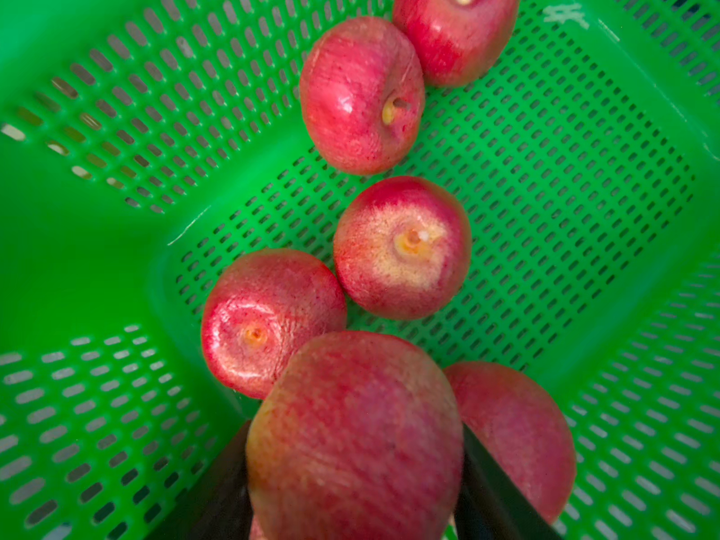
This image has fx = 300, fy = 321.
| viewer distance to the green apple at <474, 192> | no green apple in this image |
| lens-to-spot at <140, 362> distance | 14 centimetres |
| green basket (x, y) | <585, 233> |
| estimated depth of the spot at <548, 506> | 11 centimetres |
